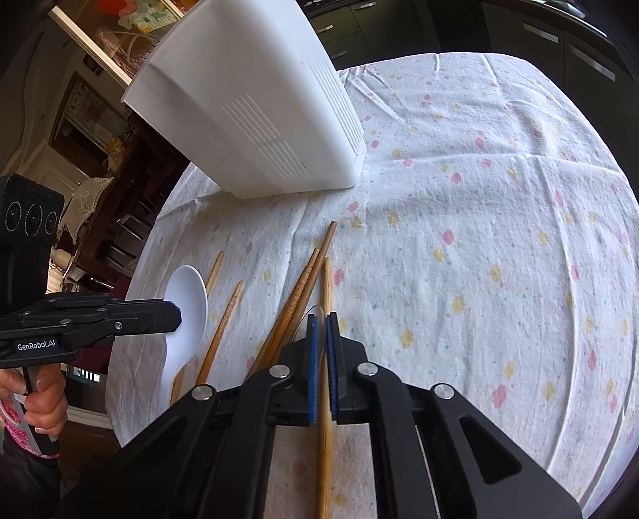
Q: The spot at (418, 354) — depth (inches)? Digits only.
A: 4.2
Q: Give the pixel coordinates of the flowered tablecloth.
A: (479, 248)
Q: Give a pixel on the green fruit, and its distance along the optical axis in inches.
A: not in frame
